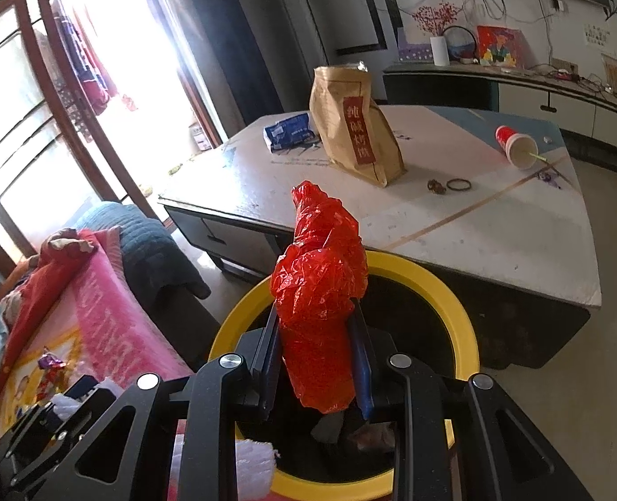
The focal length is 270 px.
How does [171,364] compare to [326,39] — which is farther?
[326,39]

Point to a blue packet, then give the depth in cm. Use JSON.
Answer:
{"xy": [290, 130], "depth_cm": 83.0}

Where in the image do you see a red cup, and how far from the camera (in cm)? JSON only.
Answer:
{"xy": [515, 146], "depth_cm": 42.3}

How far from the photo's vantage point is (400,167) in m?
0.54

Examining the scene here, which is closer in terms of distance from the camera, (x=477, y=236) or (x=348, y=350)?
(x=348, y=350)

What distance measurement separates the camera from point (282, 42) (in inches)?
61.57

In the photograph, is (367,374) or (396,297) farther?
(396,297)

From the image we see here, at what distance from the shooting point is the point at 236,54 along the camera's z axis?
1401 millimetres

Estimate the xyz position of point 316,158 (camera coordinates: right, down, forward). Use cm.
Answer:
(2.0, -25.2, 72.3)

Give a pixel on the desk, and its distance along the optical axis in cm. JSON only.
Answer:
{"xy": [512, 238], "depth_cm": 34.8}

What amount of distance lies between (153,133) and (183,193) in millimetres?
1804

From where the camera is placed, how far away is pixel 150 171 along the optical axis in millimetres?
2271

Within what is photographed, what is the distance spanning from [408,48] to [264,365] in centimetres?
207.0

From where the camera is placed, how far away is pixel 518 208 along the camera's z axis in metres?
0.38

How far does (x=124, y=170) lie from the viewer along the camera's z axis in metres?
1.38

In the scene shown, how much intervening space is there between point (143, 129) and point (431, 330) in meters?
2.62

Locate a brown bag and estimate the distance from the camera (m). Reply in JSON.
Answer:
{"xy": [356, 125], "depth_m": 0.464}

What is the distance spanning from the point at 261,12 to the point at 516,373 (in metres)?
2.35

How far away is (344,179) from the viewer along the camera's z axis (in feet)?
1.98

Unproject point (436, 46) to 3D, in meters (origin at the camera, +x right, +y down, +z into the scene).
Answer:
(0.763, -1.222, 1.172)

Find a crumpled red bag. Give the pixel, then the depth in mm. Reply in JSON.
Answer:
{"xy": [319, 274], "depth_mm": 102}

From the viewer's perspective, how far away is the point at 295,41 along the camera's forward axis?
60.36 inches
